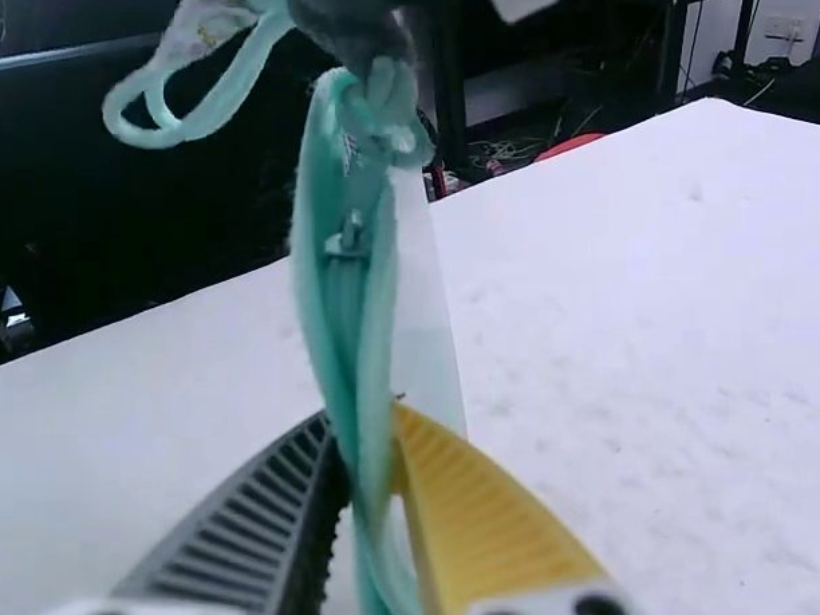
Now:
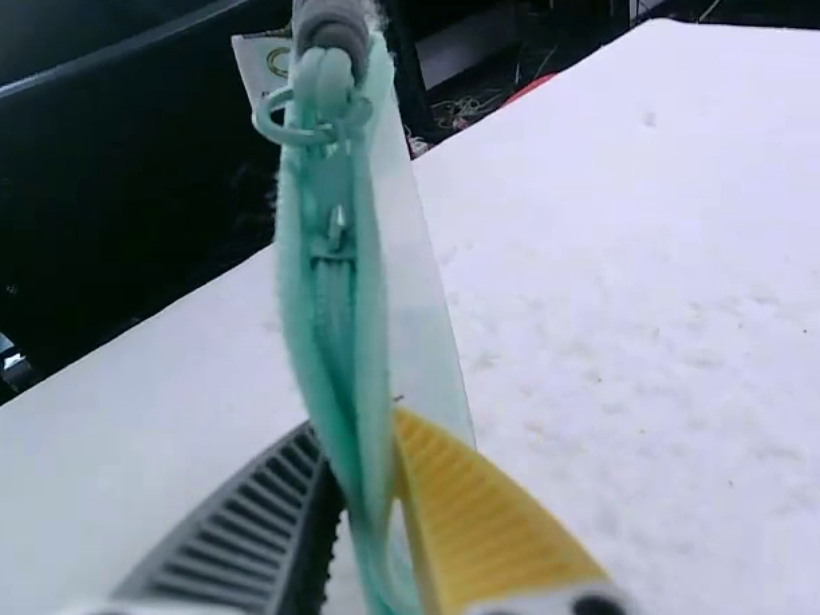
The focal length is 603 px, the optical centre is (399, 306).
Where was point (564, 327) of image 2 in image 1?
[584, 388]
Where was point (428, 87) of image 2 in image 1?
[468, 124]
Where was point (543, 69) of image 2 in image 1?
[585, 126]
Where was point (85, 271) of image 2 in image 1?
[106, 245]
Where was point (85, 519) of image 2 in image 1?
[64, 497]
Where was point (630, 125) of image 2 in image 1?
[674, 197]
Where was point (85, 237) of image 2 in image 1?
[113, 212]
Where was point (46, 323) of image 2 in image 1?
[57, 289]
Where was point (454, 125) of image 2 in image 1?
[488, 166]
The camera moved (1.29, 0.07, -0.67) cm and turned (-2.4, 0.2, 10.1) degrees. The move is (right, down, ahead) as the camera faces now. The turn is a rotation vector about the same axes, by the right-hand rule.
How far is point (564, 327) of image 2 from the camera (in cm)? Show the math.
Same point in image 1: (584, 388)
Lens distortion: small
With the camera's turn undone = (584, 388) rotated by (2.4, -0.2, -10.1) degrees = (590, 329)
Disparity in x = 590 - 564 = 26 px
Pixels from centre = 590 - 399 = 191 px
Depth = (focal length * move right - pixels from centre * move ahead) / disparity = (603 * 1.29 - 191 * (-0.67)) / 26 = (777.87 - (-127.97)) / 26 = 905.84 / 26 = 34.8 cm
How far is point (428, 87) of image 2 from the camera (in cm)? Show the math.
Same point in image 1: (468, 124)
Lens distortion: small
With the camera's turn undone = (468, 124) rotated by (2.4, -0.2, -10.1) degrees = (431, 87)
Disparity in x = 431 - 428 = 3 px, too small to triangulate
Estimated depth: about 250.0 cm
